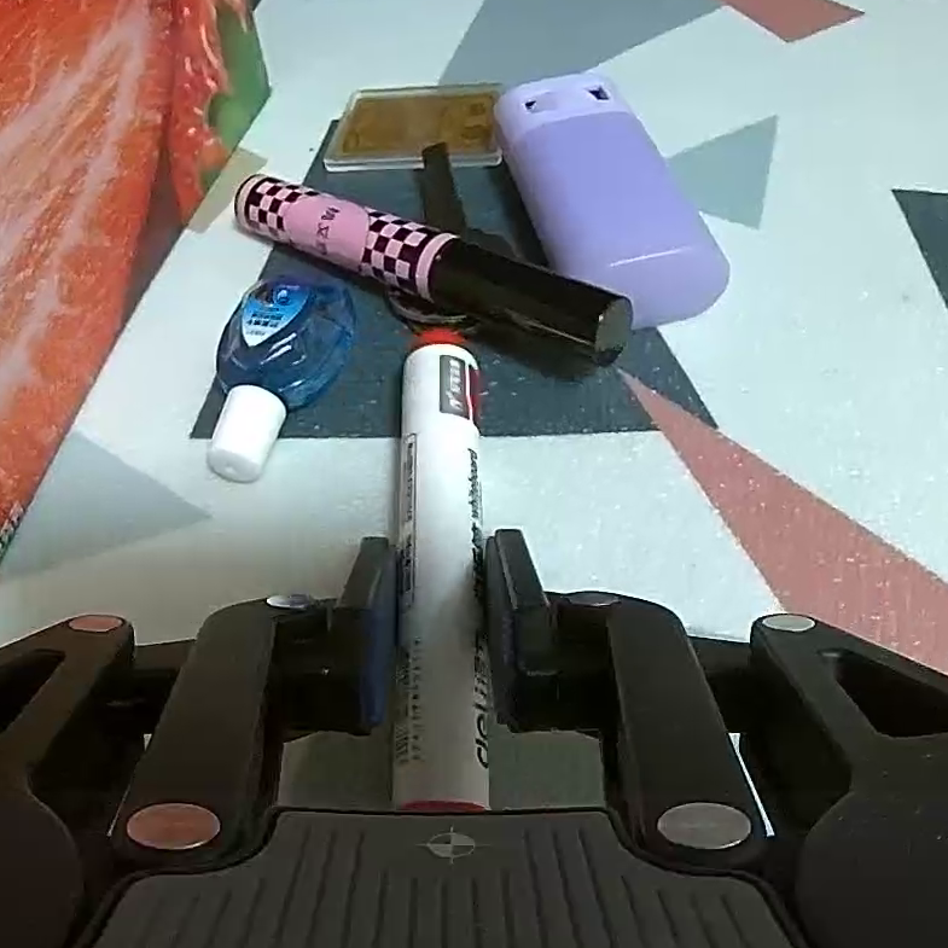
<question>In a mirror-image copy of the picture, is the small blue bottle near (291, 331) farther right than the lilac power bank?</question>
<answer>Yes.</answer>
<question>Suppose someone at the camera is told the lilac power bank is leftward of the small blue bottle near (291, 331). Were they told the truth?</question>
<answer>No.</answer>
